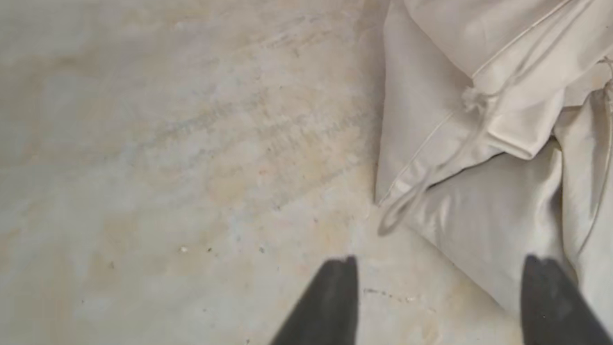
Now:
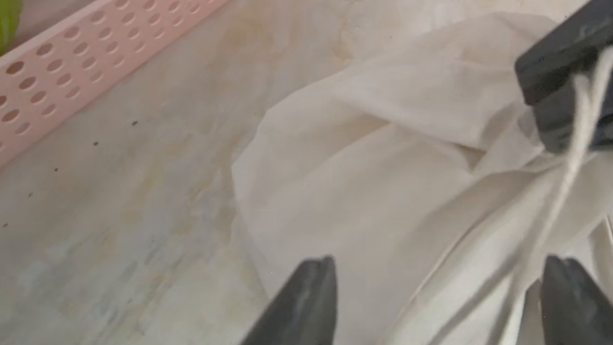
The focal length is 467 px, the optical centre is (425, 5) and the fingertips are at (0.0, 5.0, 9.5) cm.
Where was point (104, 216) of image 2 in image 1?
out of view
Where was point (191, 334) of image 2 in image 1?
[322, 74]
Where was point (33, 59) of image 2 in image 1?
out of view
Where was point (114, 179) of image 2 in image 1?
out of view
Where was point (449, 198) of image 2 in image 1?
out of view
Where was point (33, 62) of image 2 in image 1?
out of view
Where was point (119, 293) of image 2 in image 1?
[291, 27]
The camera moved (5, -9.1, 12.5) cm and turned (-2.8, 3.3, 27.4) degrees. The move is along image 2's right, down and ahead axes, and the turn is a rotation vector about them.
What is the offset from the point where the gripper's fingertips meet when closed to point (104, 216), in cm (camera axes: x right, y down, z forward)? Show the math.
Same point in image 1: out of view, so can't triangulate
Depth by eye ≈ 26.7 cm
Right of the camera ≈ -18.5 cm
Down from the camera ≈ 11.3 cm
From the fingertips = (right, down, depth) - fingertips = (-18.5, 11.3, 26.7) - (0.0, 5.0, 9.5) = (-18.5, 6.3, 17.2) cm
If I closed now, would that point be between the fingertips? no
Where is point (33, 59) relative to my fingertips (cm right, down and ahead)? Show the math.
Same point in image 1: out of view, so can't triangulate
Depth by eye ≈ 24.3 cm
Right of the camera ≈ -20.6 cm
Down from the camera ≈ 2.6 cm
From the fingertips = (right, down, depth) - fingertips = (-20.6, 2.6, 24.3) - (0.0, 5.0, 9.5) = (-20.6, -2.4, 14.8) cm
If I closed now, would that point be between the fingertips? no
